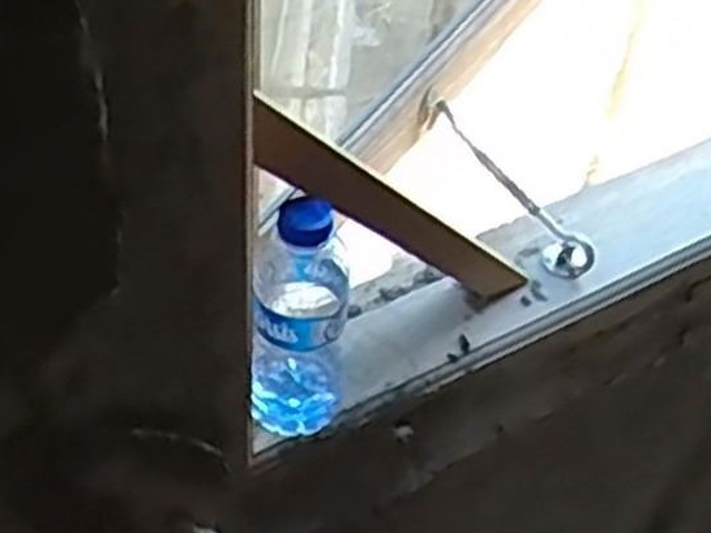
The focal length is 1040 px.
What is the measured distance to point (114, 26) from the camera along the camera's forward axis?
1.226ft

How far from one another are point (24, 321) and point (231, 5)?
0.510ft

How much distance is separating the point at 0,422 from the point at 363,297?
34.7 cm

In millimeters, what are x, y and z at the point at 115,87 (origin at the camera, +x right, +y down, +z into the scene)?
(-92, -69, 390)

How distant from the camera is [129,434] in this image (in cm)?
52.0

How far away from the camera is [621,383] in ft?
2.74

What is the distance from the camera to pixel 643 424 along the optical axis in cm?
88.4

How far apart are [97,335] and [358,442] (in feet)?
0.86

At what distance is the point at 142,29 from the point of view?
15.17 inches

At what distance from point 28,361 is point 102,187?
0.09m

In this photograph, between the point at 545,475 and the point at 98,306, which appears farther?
the point at 545,475

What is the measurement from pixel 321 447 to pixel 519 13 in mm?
497

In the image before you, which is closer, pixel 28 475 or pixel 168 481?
pixel 28 475

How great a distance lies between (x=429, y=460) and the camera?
0.73 meters

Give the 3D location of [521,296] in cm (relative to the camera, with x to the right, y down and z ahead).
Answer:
(11.8, 2.1, 75.7)

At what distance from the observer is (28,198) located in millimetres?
388

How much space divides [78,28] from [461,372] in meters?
0.42

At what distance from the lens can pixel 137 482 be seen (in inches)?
21.38

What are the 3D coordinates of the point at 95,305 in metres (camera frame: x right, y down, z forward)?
(-0.114, 0.017, 0.452)

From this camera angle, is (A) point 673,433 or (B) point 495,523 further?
(A) point 673,433

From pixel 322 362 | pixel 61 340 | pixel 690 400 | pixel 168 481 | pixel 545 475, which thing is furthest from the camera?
pixel 690 400

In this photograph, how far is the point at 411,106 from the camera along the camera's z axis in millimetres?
841

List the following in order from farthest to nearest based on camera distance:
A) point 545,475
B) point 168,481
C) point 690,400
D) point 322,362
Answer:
point 690,400, point 545,475, point 322,362, point 168,481
